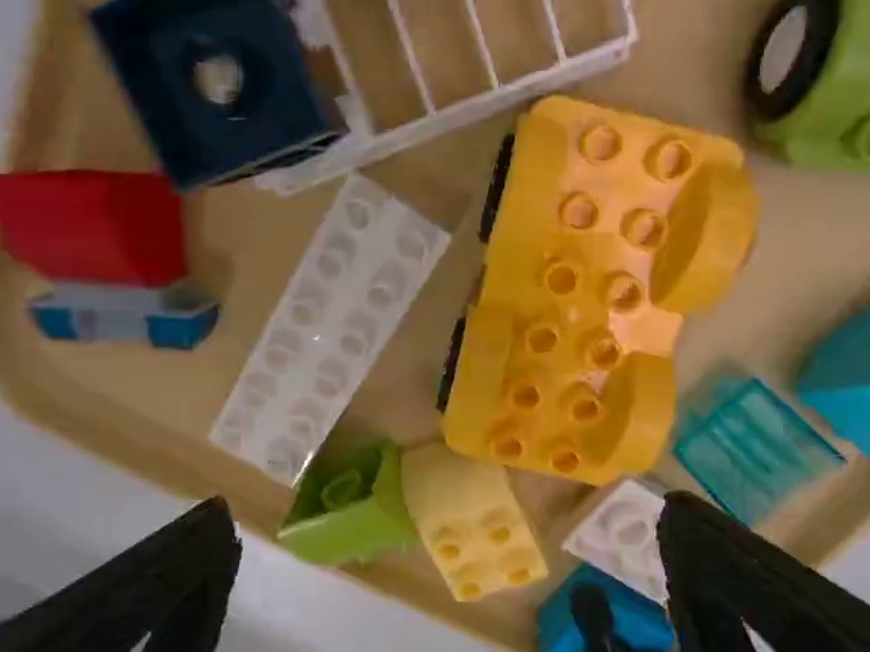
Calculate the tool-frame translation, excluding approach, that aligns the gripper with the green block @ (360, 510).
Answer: Left by 2.5 centimetres; down by 4.1 centimetres.
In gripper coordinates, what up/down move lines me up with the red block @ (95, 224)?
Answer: Up by 3.9 centimetres.
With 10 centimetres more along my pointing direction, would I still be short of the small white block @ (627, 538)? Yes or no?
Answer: No.
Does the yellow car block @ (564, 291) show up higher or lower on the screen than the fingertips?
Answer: Higher.
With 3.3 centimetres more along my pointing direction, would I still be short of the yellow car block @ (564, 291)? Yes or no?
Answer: Yes.
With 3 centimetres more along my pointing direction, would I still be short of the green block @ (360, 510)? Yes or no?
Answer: Yes.
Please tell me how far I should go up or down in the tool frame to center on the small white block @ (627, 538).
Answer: Down by 6.4 centimetres.
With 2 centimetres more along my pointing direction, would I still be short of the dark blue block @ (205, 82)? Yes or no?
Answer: Yes.
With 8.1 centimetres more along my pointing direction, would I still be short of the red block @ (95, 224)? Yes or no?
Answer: No.
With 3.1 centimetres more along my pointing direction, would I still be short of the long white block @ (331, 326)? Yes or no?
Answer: Yes.
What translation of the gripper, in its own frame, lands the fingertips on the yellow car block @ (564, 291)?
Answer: Right by 2.7 centimetres; up by 2.6 centimetres; forward by 4.7 centimetres.
